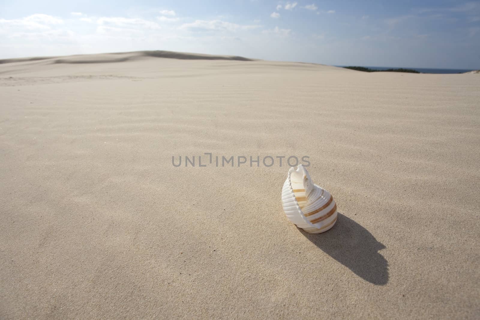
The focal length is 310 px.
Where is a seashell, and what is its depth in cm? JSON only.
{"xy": [307, 202], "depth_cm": 35.2}
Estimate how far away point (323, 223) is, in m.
0.352
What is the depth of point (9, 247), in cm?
37.5
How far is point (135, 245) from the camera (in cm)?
37.0
